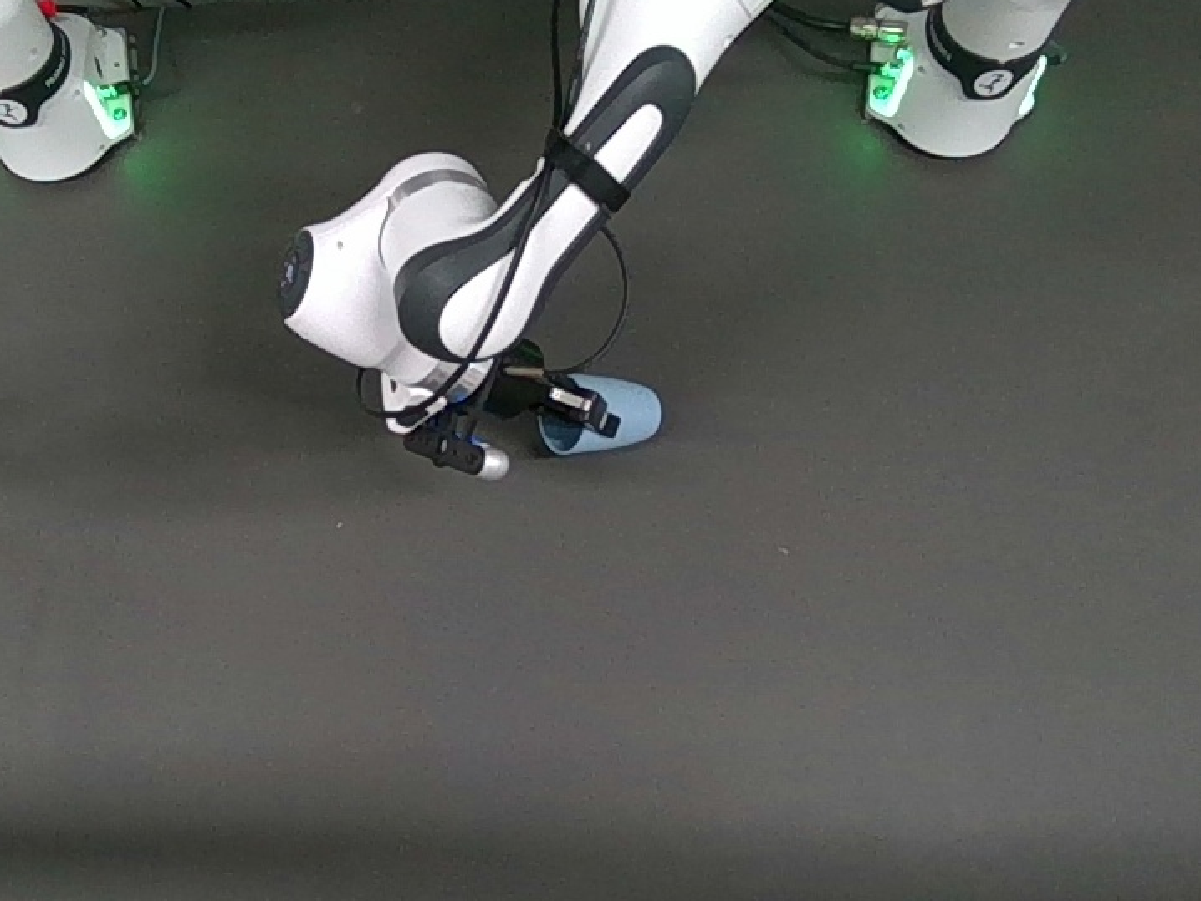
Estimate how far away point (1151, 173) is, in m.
1.209
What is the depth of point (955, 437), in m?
1.110
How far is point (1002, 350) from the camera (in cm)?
114.1
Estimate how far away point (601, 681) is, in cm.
104.1
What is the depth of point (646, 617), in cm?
106.0
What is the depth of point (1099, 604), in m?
1.041
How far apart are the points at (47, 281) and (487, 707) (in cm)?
68.4
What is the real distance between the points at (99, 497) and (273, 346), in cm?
24.1
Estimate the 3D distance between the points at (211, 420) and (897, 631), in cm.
72.2
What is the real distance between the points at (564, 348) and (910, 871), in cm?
60.5
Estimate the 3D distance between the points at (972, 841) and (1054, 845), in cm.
7.2
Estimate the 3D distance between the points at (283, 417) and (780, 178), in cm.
61.8
